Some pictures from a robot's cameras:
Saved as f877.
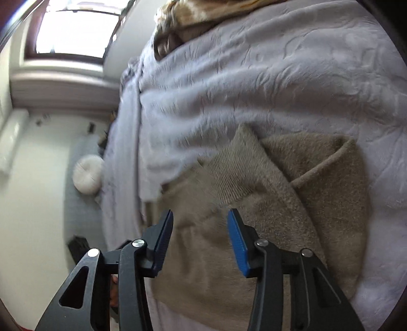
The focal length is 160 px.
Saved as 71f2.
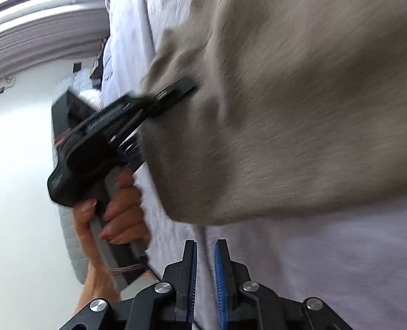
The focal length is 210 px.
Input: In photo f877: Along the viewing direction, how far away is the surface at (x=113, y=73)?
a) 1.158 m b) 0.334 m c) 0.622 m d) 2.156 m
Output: a)
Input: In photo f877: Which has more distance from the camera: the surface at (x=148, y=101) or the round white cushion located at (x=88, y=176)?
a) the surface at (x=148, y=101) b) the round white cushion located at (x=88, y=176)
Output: b)
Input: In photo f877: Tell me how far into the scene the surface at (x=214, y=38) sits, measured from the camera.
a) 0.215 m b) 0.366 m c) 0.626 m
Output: a)
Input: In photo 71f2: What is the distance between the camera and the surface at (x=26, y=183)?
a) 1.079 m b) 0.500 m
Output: a)
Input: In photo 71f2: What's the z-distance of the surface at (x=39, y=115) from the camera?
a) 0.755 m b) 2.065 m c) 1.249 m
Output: c)
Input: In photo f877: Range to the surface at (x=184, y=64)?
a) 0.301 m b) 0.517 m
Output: a)
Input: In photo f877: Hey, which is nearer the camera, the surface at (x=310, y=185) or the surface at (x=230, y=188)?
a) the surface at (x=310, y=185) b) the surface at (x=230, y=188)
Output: a)
